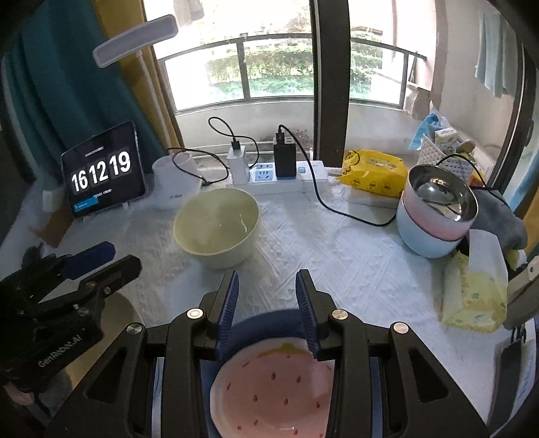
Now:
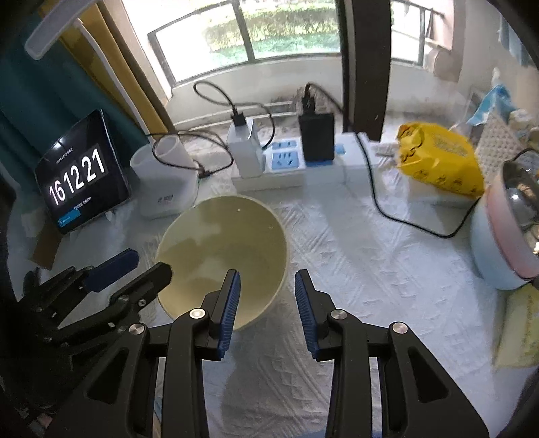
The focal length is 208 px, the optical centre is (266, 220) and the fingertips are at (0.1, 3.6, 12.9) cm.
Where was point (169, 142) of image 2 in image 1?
[184, 155]
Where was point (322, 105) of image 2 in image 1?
[289, 138]
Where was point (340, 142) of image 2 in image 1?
[303, 165]
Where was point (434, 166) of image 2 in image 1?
[364, 176]
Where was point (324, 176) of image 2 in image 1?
[289, 186]
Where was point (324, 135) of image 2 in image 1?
[290, 159]
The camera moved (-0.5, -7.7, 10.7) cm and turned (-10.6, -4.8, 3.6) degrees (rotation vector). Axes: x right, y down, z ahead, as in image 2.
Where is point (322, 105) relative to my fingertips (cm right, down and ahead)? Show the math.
In image 1: (289, 138)
Lens distortion: too large to triangulate
Estimated depth ≈ 19.2 cm
Right of the camera ≈ 6.0 cm
Down from the camera ≈ -12.2 cm
From the fingertips = (right, down, depth) − fingertips = (6.0, -12.2, 19.2) − (0.1, 3.6, 12.9) = (5.9, -15.8, 6.3) cm
Is that point where the fingertips would close? no
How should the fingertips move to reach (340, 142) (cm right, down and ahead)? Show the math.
In image 1: (303, 165)
Lens distortion: too large to triangulate
Estimated depth ≈ 25.3 cm
Right of the camera ≈ 9.9 cm
Down from the camera ≈ -10.4 cm
From the fingertips = (right, down, depth) − fingertips = (9.9, -10.4, 25.3) − (0.1, 3.6, 12.9) = (9.8, -14.0, 12.4) cm
Is that point where the fingertips would close? no
